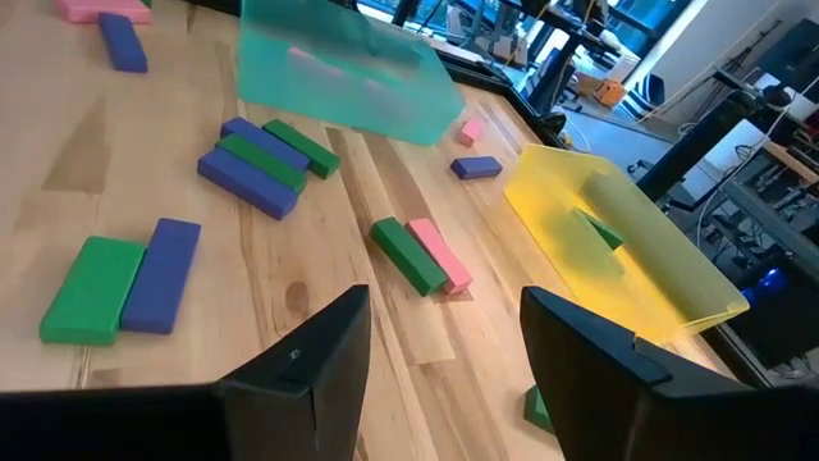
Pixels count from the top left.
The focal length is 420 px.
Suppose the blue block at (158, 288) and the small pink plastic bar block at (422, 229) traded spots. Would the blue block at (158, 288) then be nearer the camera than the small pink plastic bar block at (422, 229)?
No

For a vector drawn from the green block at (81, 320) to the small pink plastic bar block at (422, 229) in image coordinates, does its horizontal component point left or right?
Right

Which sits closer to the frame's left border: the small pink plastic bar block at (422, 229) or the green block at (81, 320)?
The green block

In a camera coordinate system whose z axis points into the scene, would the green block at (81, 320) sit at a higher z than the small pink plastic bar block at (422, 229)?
No

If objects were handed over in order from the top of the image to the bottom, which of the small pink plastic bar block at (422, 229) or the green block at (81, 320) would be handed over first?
The small pink plastic bar block

